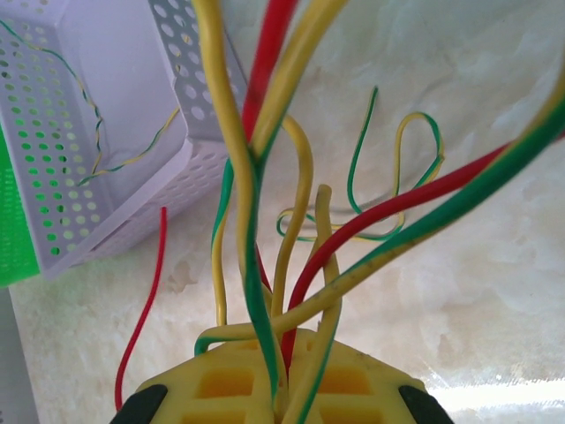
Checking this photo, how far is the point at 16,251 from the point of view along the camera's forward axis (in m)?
0.43

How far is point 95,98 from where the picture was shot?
0.39m

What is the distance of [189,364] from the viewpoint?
0.07 meters

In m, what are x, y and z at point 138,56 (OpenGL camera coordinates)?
(-0.143, 0.157, -0.340)

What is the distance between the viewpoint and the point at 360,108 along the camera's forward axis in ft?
0.70

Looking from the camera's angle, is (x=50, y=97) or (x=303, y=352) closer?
(x=303, y=352)

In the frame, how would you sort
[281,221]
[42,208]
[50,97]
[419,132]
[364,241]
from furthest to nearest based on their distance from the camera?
[50,97]
[42,208]
[281,221]
[364,241]
[419,132]

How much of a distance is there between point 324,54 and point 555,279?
0.594 ft

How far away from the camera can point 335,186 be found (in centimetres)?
22.8

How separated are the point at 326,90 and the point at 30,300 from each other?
0.62m

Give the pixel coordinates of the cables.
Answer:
(253, 190)

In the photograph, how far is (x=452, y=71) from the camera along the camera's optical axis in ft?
0.60

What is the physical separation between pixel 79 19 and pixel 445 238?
45.7 centimetres

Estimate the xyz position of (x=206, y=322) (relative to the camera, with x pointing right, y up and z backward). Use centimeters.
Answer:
(-7.0, -9.8, -31.8)

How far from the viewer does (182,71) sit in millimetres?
205

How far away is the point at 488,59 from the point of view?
17.3 cm

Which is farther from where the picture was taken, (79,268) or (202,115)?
(79,268)

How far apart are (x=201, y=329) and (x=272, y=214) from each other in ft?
0.46
